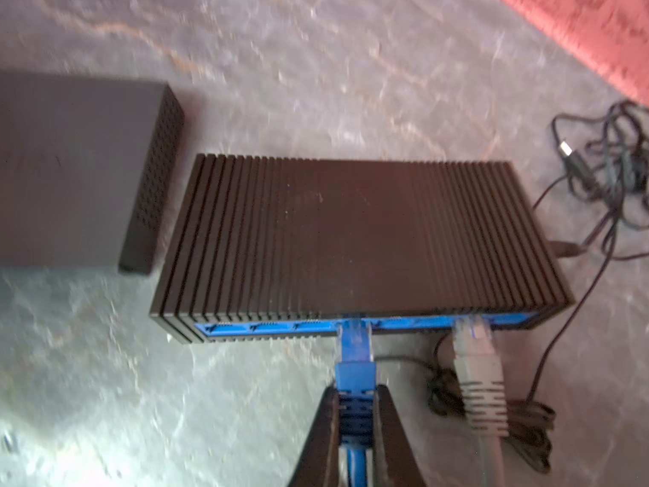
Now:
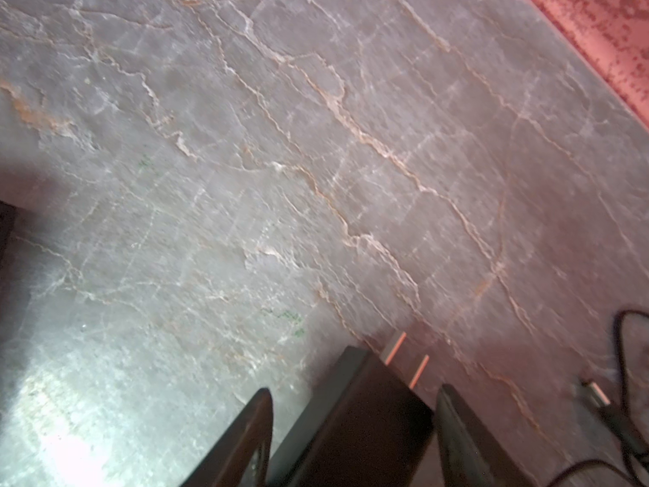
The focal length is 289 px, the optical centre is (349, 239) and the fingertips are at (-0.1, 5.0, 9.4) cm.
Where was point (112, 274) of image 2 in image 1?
[249, 150]
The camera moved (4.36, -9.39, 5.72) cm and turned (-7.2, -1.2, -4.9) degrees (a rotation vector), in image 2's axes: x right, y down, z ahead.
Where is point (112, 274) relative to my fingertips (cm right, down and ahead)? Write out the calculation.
Match in image 1: (249, 150)
Lens distortion: small
Without the rotation = (249, 150) rotated by (7.2, 1.2, 4.9) degrees = (261, 101)
Shift in y = 101 − 274 = -173 px
Pixels from centre = 101 − 239 = -138 px
Depth = (focal length × move down − pixels from centre × move ahead) ÷ shift = (289 × (-9.39) − (-138) × 5.72) ÷ (-173) = (-2713.71 − (-789.36)) ÷ (-173) = -1924.35 ÷ (-173) = 11.1 cm
Right of the camera = (x − centre x) × depth ÷ focal length = (112 − 349) × 11.1 ÷ 289 = -9.1 cm
Down from the camera = (y − centre y) × depth ÷ focal length = (274 − 239) × 11.1 ÷ 289 = 1.3 cm
Offset = (right, down, depth) − fingertips = (-9.1, 1.3, 11.1) − (-0.1, 5.0, 9.4) = (-9.0, -3.7, 1.7) cm
If I closed now, would that point be between the fingertips? no
